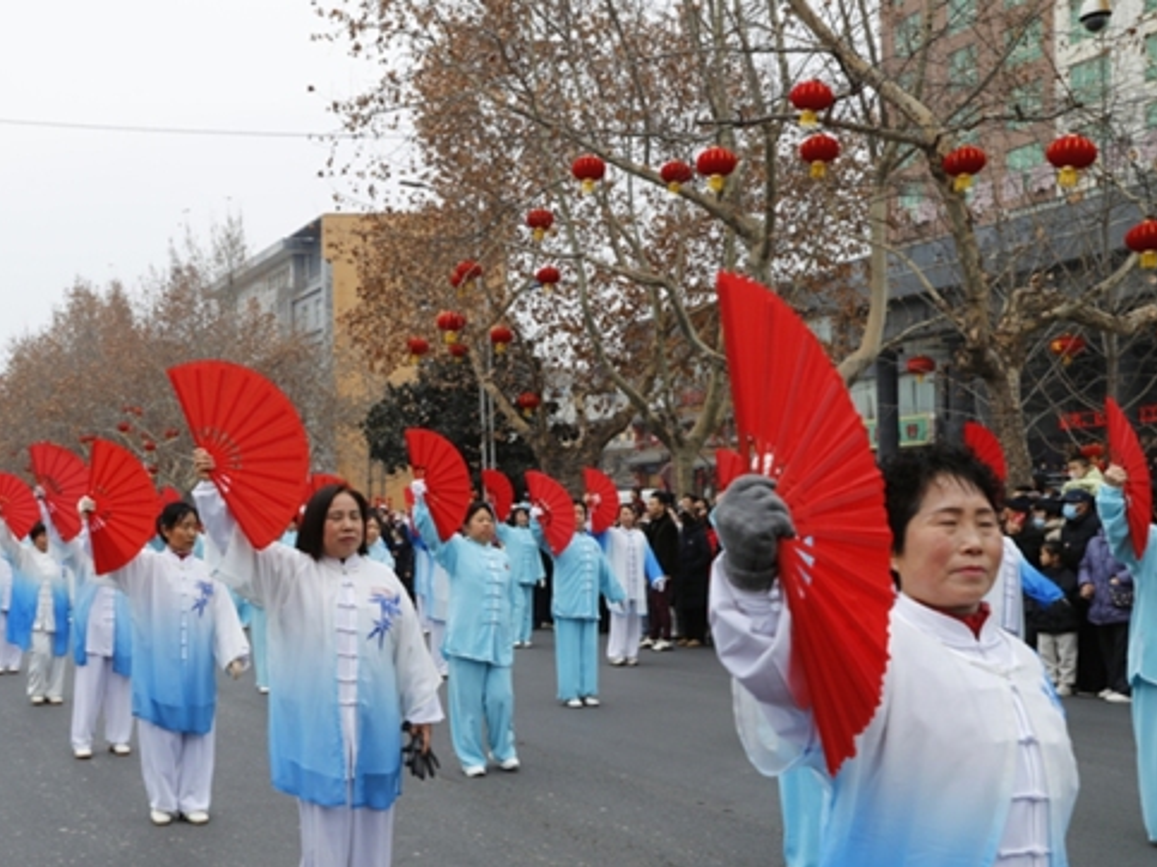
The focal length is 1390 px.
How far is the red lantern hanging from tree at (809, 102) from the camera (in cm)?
948.8
